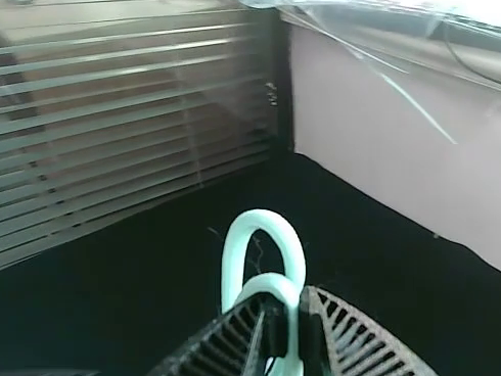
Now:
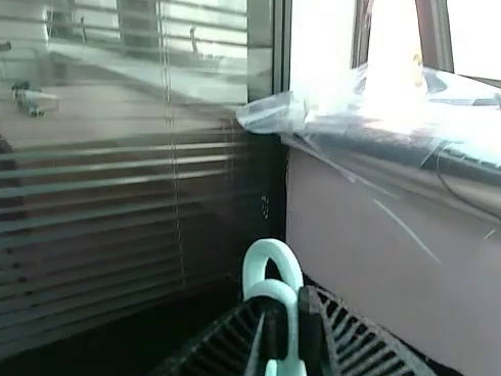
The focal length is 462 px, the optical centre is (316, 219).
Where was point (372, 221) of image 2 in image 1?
[380, 100]
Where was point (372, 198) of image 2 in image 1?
[379, 76]
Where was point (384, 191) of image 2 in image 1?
[392, 67]
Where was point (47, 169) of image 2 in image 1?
[46, 62]
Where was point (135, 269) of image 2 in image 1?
[149, 161]
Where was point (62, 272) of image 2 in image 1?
[79, 167]
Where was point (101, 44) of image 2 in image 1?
out of view
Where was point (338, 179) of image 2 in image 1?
[344, 57]
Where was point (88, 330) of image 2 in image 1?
[113, 221]
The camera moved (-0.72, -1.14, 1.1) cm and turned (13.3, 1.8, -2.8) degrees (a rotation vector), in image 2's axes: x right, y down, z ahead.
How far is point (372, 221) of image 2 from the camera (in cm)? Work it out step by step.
In image 1: (380, 100)
Lens distortion: small
With the camera's turn undone = (380, 100) rotated by (-13.3, -1.8, 2.8) degrees = (366, 213)
Shift in y = 213 - 221 = -8 px, too small to triangulate
Depth by eye ~ 66.0 cm
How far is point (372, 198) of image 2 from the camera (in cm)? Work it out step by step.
In image 1: (379, 76)
Lens distortion: small
With the camera's turn undone = (379, 76) rotated by (-13.3, -1.8, 2.8) degrees = (366, 191)
Shift in y = 191 - 198 = -7 px, too small to triangulate
Depth by eye ~ 64.6 cm
